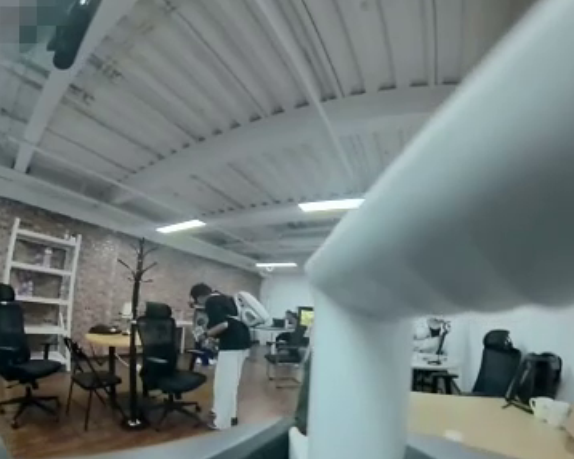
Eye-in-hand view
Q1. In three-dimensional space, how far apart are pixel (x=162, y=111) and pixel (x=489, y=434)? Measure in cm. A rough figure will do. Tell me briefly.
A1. The real-world distance between pixel (x=162, y=111) and pixel (x=489, y=434) is approximately 349 cm.

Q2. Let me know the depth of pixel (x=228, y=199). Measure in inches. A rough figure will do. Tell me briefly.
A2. Along the camera's viewing axis, pixel (x=228, y=199) is 175 in out.

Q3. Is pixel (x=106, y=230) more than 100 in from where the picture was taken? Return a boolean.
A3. True

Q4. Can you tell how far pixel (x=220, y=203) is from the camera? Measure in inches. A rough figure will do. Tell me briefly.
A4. Looking through the camera, pixel (x=220, y=203) is about 181 in away.

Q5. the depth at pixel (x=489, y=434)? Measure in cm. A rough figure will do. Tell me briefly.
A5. Measured from the camera, pixel (x=489, y=434) is 50 cm away.

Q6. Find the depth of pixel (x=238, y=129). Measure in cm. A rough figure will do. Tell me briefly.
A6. Measured from the camera, pixel (x=238, y=129) is 260 cm away.

